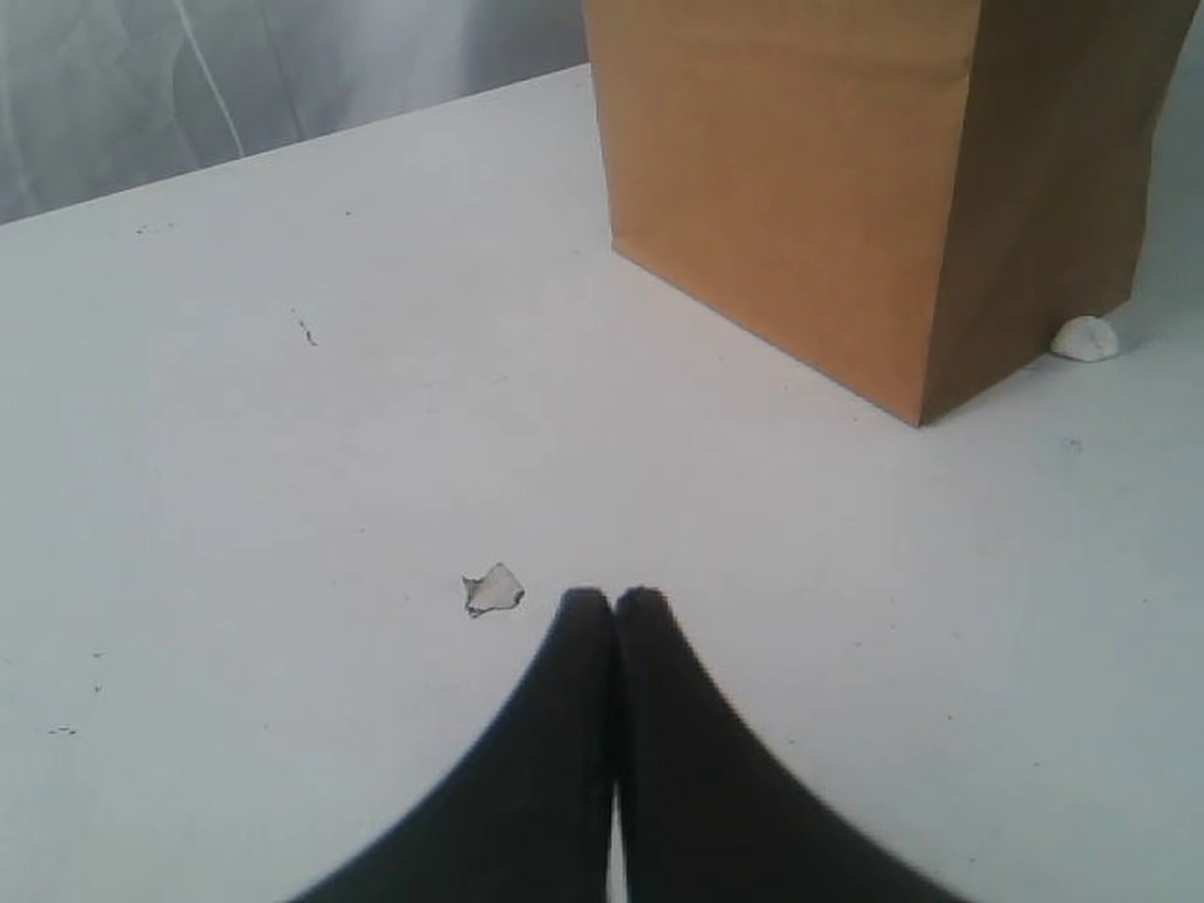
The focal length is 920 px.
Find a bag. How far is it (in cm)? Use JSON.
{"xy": [807, 189], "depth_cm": 34.6}
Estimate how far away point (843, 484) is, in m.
0.344
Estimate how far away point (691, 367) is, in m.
0.414
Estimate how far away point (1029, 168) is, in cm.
31.4
